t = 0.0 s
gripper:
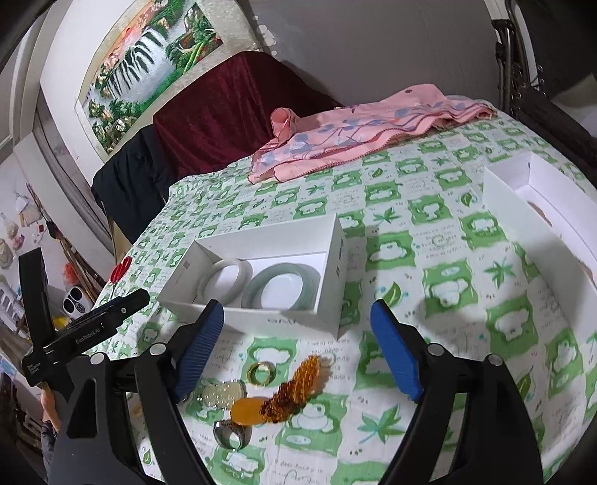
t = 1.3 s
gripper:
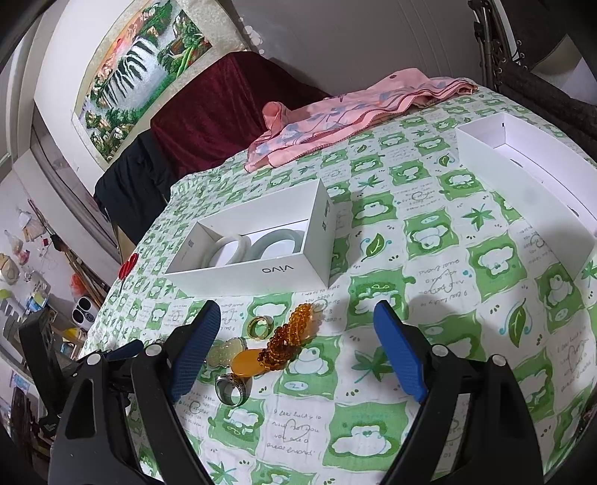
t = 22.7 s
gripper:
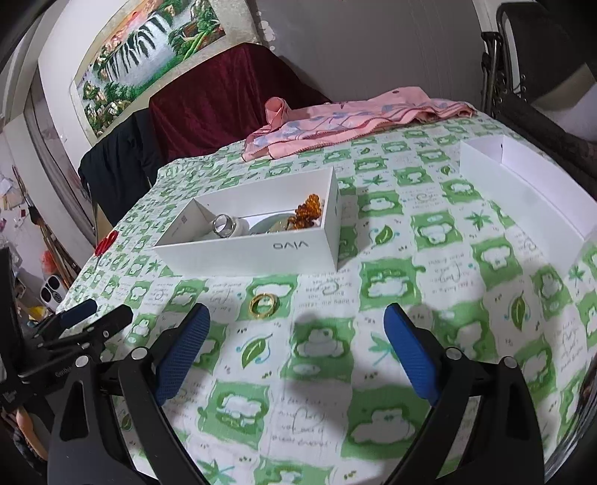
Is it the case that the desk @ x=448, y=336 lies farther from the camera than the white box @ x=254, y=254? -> no
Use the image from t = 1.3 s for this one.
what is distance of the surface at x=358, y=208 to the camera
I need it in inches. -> 8.9 in
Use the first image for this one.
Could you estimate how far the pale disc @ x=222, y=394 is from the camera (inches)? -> 6.0 in
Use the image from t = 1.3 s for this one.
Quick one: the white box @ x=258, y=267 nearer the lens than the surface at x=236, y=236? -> yes
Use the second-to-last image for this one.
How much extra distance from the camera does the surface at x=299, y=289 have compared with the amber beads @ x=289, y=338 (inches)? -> 1.6 in
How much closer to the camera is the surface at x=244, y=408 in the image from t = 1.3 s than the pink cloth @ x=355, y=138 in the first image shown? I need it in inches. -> 9.3 in
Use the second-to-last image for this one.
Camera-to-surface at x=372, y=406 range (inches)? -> 4.0 in
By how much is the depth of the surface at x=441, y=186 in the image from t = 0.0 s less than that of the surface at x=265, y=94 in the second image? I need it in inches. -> 11.8 in
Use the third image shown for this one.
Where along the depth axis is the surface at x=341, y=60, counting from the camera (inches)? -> 21.8 in
